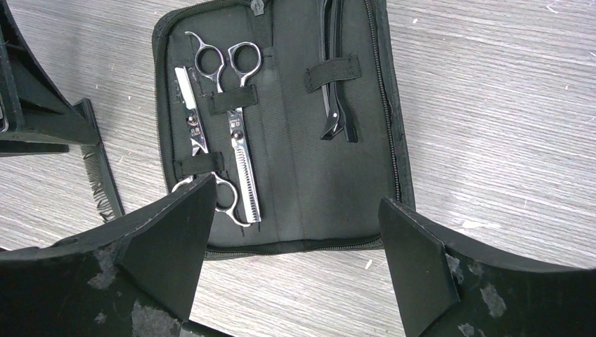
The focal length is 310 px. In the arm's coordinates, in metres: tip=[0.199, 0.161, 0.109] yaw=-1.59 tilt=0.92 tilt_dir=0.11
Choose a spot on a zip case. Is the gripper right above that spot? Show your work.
Zip case: at (317, 128)
Spot straight below the gripper: (314, 194)
Error right in the image ≈ 0.003 m
Error up in the image ≈ 0.051 m
Image right, in the arm's axes = (cos(yaw), sin(yaw)) = (cos(-1.59), sin(-1.59)) = (-0.019, -1.000)
Image up, in the arm's axes = (-sin(yaw), cos(yaw)) = (1.000, -0.019)
Move = error right × image right + error up × image up = 0.003 × (-0.019, -1.000) + 0.051 × (1.000, -0.019) = (0.051, -0.004) m
New position = tip + move = (0.199, 0.161) + (0.051, -0.004) = (0.250, 0.157) m
Length of the move = √(0.051² + (-0.004)²) = 0.051 m
Lined up (within 0.02 m)? 0.051 ≥ 0.02, so no
